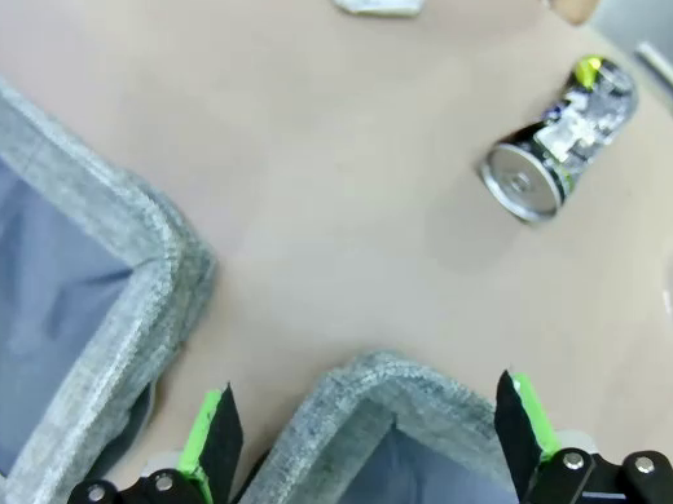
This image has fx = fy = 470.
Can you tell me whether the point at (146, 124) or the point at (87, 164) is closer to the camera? point at (87, 164)
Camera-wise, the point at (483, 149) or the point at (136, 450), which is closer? point at (136, 450)
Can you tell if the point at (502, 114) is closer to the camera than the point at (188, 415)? no
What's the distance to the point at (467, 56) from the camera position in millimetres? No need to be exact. 283
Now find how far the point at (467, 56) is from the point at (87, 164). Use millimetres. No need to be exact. 235
